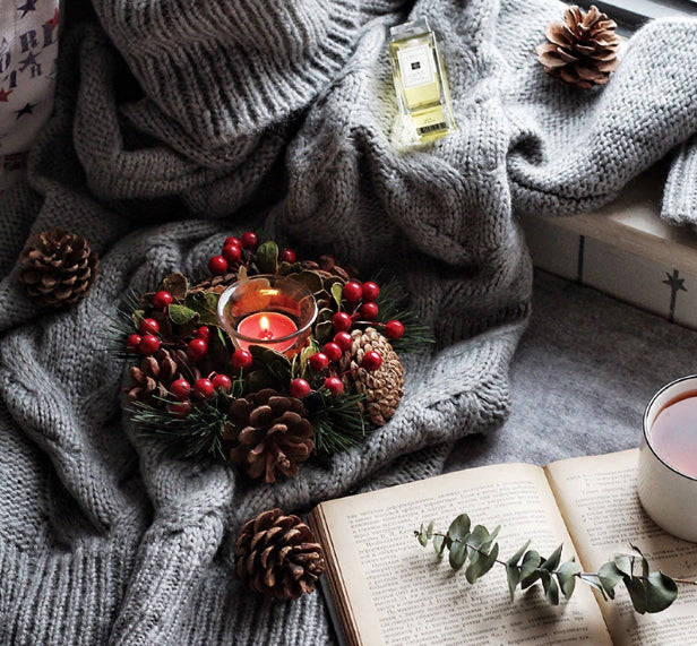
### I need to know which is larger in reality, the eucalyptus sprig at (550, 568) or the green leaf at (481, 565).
the eucalyptus sprig

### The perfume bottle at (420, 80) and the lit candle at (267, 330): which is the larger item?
the perfume bottle

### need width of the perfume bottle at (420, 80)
roughly 1.4 inches

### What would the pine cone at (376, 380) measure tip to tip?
roughly 2.5 inches

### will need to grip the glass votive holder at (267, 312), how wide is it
roughly 2.6 inches

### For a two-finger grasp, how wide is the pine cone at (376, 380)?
roughly 1.6 inches

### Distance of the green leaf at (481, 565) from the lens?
roughly 39.1 inches

